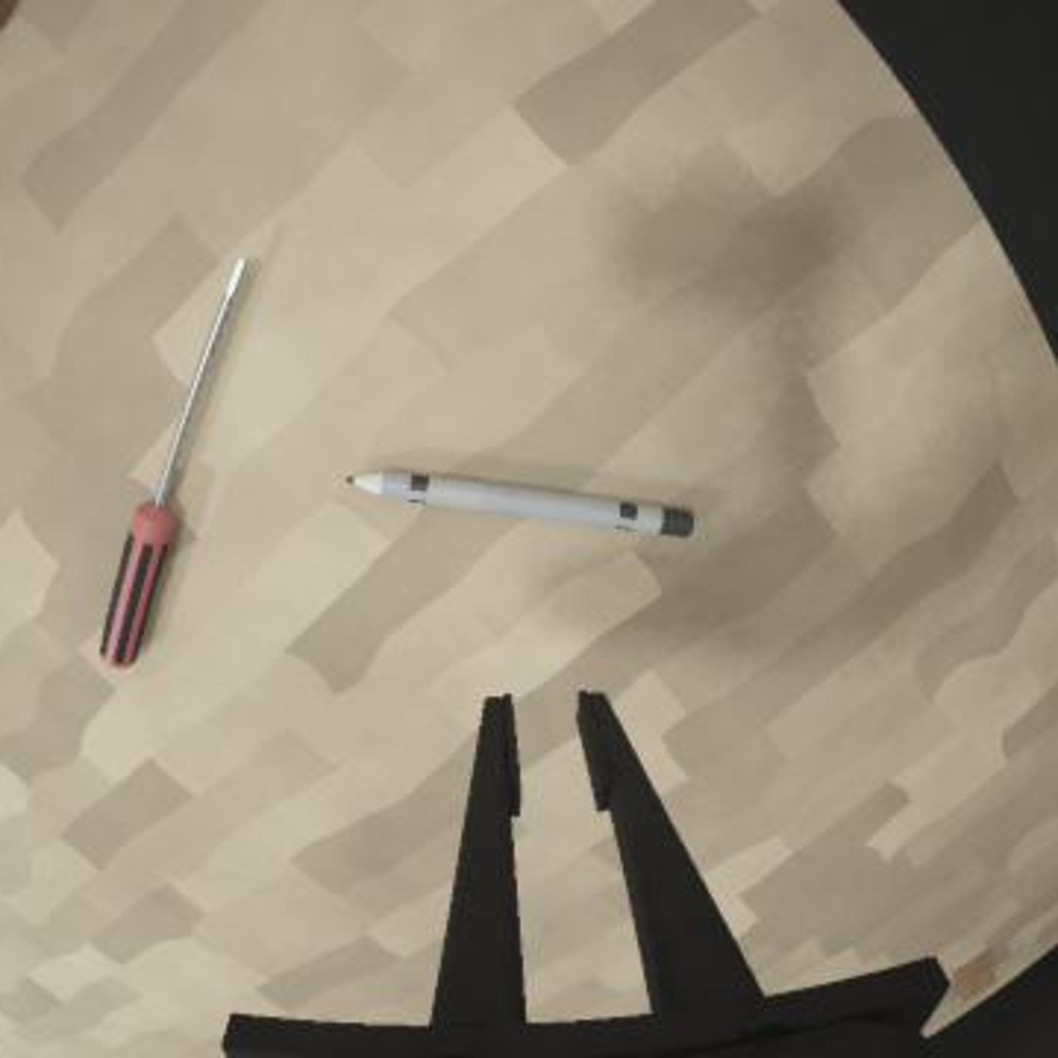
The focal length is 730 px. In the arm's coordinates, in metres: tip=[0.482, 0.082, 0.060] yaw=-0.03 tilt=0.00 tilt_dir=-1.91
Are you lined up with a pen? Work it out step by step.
Pen: pixel (527, 504)
Where the gripper would land: (523, 586)
Offset right in the picture ≈ 0.000 m
Offset up in the picture ≈ 0.027 m
Picture right, in the arm's axes = (cos(yaw), sin(yaw)) = (cos(-0.03), sin(-0.03)) = (1.000, -0.030)
Picture up, in the arm's axes = (-sin(yaw), cos(yaw)) = (0.030, 1.000)
Move = offset right × picture right + offset up × picture up = 0.000 × (1.000, -0.030) + 0.027 × (0.030, 1.000) = (0.001, 0.027) m
Goal = tip + move = (0.482, 0.082) + (0.001, 0.027) = (0.483, 0.109) m
Length of the move = √(0.001² + 0.027²) = 0.027 m
Lined up (within 0.02 m)? 0.027 ≥ 0.02, so no
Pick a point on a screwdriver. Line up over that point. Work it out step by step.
Screwdriver: pixel (154, 521)
Where the gripper would land: (523, 586)
Offset right in the picture ≈ -0.103 m
Offset up in the picture ≈ 0.028 m
Picture right, in the arm's axes = (cos(yaw), sin(yaw)) = (cos(-0.03), sin(-0.03)) = (1.000, -0.030)
Picture up, in the arm's axes = (-sin(yaw), cos(yaw)) = (0.030, 1.000)
Move = offset right × picture right + offset up × picture up = -0.103 × (1.000, -0.030) + 0.028 × (0.030, 1.000) = (-0.102, 0.031) m
Goal = tip + move = (0.482, 0.082) + (-0.102, 0.031) = (0.380, 0.113) m
Length of the move = √((-0.102)² + 0.031²) = 0.107 m
Lined up to begin with (within 0.02 m)? 0.107 ≥ 0.02, so no
